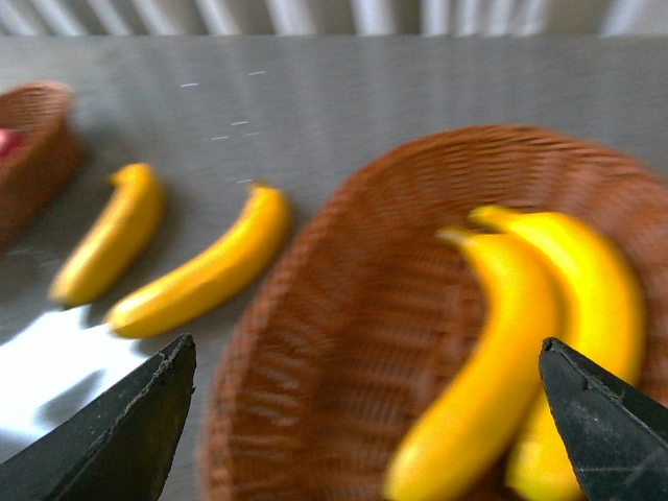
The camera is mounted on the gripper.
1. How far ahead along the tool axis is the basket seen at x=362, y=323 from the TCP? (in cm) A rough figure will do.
13 cm
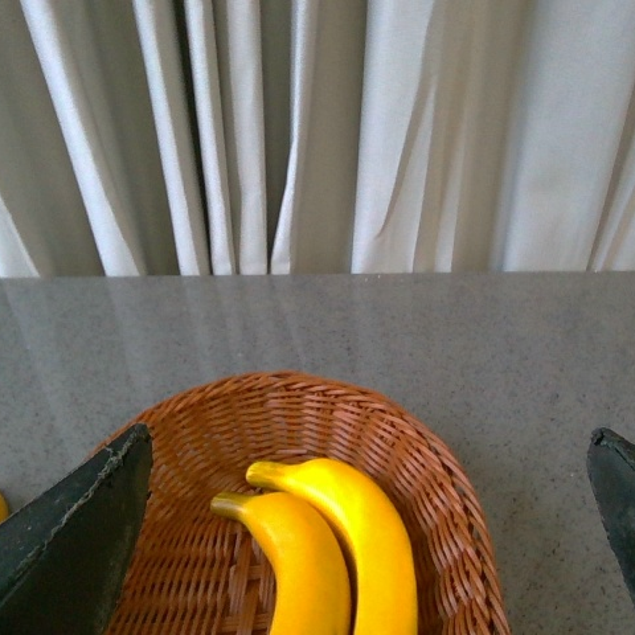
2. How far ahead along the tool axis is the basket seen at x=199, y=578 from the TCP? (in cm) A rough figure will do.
12 cm
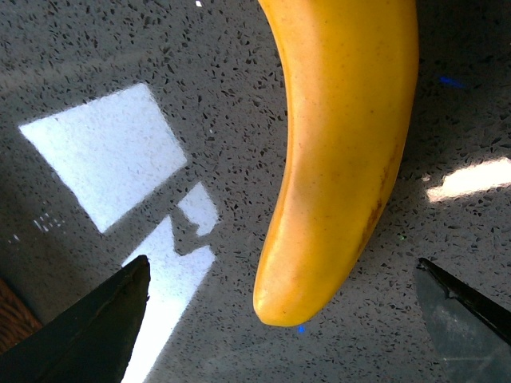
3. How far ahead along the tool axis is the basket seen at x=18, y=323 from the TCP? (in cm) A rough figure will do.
10 cm
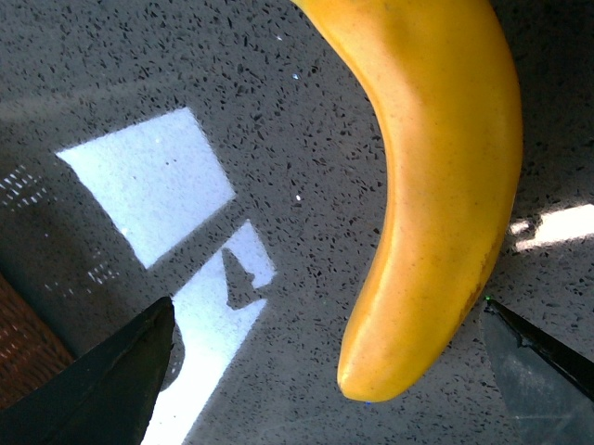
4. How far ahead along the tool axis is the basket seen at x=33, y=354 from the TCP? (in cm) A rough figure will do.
10 cm
